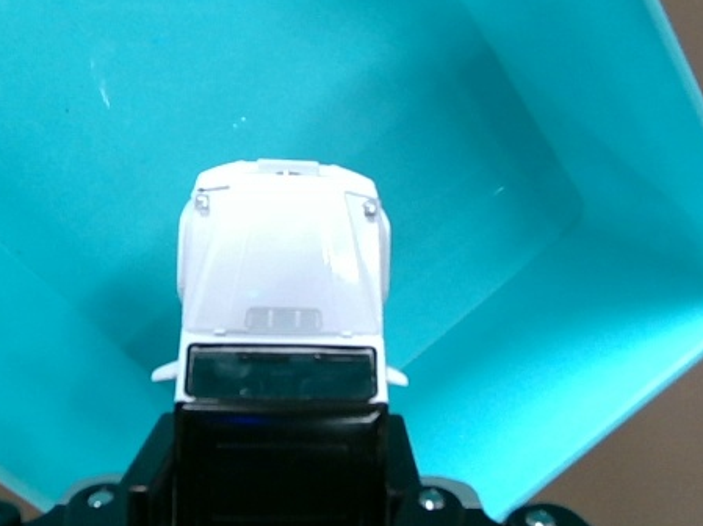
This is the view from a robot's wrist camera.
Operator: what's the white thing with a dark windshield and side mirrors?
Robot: It's a toy car that looks like an off-roader.
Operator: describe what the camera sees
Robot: A white toy car with a black roof is at the gripper, above a turquoise bin on a brown surface.
Operator: depth from camera for the surface at (x=146, y=257)
Give it in millimetres. No need to be exact.
Robot: 266
Operator: For this image, is the white jeep toy seen at (x=282, y=293) less than 80mm away from the camera?
Robot: No
Operator: So is the bin seen at (x=667, y=160) further from the camera than 100mm, would you say?
Robot: Yes
